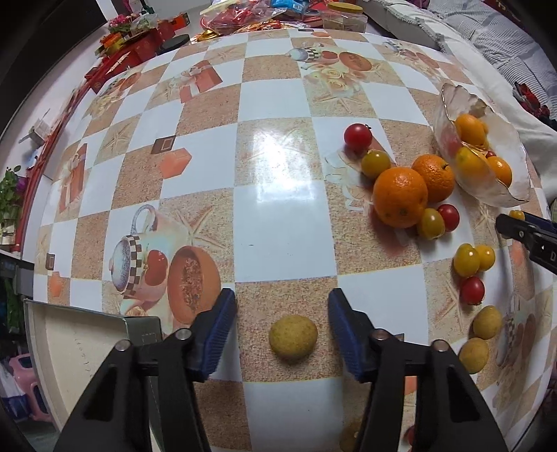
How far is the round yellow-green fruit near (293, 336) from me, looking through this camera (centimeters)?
10.1
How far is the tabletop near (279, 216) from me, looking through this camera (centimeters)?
13.9
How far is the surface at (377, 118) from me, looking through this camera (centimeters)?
16.1
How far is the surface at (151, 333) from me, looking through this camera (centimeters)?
10.9
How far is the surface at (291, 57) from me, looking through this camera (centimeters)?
19.4
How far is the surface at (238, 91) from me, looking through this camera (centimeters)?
17.8
